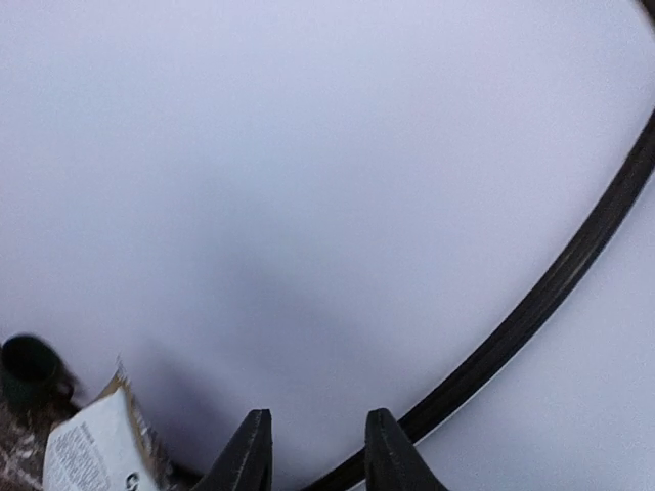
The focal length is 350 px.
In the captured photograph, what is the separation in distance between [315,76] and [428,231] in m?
0.191

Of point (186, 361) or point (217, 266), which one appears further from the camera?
point (186, 361)

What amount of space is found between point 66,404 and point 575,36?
2.756ft

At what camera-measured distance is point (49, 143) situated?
0.309 metres

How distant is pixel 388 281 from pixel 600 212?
272 millimetres

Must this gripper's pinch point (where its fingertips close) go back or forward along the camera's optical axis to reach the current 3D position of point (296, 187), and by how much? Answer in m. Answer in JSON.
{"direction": "forward", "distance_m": 0.241}

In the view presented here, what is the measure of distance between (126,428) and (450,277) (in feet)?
1.144

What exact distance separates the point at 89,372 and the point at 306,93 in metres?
0.476

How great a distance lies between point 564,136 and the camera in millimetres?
311

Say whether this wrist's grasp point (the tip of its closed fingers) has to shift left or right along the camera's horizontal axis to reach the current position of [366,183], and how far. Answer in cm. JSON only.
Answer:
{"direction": "right", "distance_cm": 4.7}

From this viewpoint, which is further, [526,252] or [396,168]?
[526,252]

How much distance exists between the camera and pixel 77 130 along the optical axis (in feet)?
1.005

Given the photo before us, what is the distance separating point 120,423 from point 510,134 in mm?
450

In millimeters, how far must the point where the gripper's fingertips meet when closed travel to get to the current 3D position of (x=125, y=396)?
209

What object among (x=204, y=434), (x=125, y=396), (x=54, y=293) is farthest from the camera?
(x=204, y=434)

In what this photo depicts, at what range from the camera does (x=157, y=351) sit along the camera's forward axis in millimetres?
402

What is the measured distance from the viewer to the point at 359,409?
1.430 ft

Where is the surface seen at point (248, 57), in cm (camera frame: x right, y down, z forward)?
(-6.5, -17.5, 29.0)

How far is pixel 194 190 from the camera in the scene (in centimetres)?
33.4

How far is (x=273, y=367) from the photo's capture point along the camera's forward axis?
1.344ft

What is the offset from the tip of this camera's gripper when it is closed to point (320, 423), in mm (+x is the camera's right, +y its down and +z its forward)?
(4, 195, 352)

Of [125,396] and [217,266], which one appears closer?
[125,396]

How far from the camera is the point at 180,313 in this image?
1.255 feet

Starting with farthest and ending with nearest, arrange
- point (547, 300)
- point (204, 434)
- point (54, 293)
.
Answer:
point (204, 434) > point (54, 293) > point (547, 300)

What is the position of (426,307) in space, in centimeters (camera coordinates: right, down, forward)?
(12.3, 6.9, 38.1)

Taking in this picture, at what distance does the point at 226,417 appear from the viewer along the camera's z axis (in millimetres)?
442

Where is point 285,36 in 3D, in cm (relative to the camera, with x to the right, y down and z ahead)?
(-3.0, -19.3, 28.3)
